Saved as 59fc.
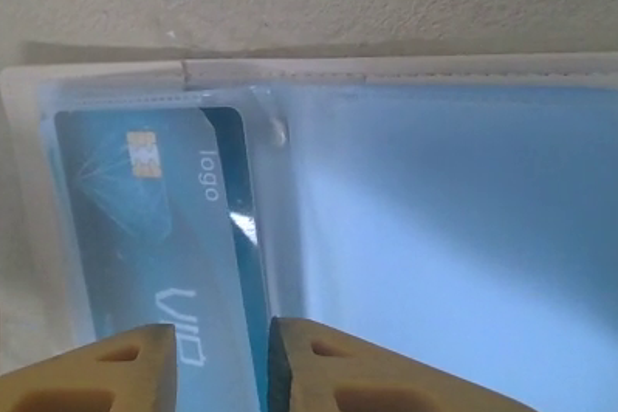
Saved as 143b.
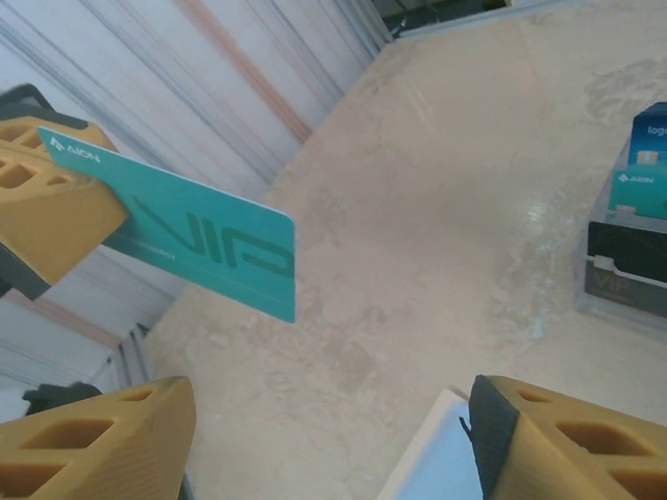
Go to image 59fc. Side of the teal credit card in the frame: left.
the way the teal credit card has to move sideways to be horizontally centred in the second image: left.
